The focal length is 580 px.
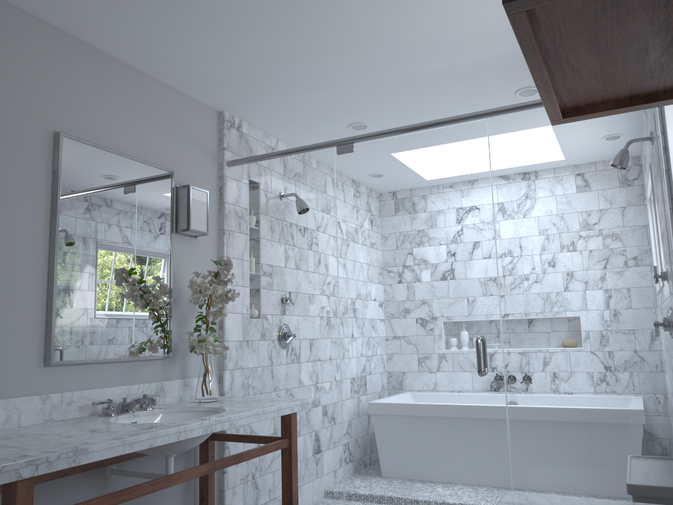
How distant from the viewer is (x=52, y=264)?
239 cm

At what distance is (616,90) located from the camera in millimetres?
1360

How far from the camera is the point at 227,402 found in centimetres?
289

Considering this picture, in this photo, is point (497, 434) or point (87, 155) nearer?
point (87, 155)

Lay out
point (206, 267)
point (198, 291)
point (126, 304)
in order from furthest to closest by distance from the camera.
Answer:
1. point (206, 267)
2. point (198, 291)
3. point (126, 304)

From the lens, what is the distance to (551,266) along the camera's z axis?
680 centimetres

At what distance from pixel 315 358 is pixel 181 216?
345 centimetres

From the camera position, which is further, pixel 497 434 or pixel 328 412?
pixel 328 412

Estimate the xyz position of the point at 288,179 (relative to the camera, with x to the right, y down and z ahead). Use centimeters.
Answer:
(-61, -94, 752)

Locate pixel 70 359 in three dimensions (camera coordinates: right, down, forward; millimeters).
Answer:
(-1104, 444, 2420)

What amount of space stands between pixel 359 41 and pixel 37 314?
1.84 m

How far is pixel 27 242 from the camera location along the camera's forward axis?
2322 mm

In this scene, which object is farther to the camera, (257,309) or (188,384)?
(257,309)

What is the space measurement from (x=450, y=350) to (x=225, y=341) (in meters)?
3.91

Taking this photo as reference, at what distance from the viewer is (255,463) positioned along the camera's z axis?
18.3 ft

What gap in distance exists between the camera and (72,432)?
2017 mm

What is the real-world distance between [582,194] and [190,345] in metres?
5.79

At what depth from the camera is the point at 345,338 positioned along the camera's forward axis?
6591 millimetres

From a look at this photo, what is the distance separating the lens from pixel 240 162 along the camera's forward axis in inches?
135

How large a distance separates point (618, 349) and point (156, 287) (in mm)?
5183

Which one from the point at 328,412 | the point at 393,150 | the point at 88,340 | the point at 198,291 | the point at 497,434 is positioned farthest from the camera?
the point at 393,150

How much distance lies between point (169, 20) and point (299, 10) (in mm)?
562

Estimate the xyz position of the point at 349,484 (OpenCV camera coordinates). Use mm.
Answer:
(133, 2285, 5749)
